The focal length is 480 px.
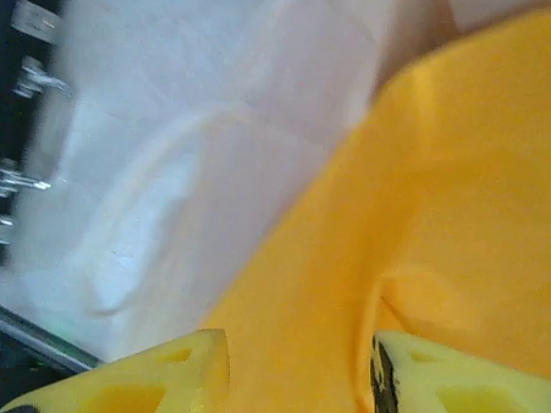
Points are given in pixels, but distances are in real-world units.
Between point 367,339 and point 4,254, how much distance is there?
430mm

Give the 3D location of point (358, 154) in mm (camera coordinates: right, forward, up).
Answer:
(28, 158, 17)

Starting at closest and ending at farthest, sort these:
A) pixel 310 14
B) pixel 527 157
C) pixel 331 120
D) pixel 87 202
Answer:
pixel 310 14 → pixel 331 120 → pixel 527 157 → pixel 87 202

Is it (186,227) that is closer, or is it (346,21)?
(346,21)

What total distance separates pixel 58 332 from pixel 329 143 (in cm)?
40.3

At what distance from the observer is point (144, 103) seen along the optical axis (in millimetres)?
428

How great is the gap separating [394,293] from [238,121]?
10.0 centimetres

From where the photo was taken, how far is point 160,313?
0.419 meters

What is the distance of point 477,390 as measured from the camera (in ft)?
0.232

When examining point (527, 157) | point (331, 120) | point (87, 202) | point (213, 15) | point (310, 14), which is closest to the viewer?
point (310, 14)

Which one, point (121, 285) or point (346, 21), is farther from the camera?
point (121, 285)

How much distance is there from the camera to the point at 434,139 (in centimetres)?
17.9

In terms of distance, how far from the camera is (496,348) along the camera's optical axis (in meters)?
0.190

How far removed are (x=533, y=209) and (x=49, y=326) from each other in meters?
0.432

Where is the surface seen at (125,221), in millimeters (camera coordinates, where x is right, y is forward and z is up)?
(-134, 434, -13)

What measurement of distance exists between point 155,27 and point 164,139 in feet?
0.340

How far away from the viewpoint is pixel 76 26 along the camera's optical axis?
0.457 meters

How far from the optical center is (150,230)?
424 millimetres

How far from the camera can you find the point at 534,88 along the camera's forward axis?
169 mm

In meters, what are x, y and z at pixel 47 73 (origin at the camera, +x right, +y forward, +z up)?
(-0.217, 0.454, 0.126)

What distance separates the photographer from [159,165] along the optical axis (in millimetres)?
422

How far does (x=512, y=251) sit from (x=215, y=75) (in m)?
0.290

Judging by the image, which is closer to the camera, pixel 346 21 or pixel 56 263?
pixel 346 21
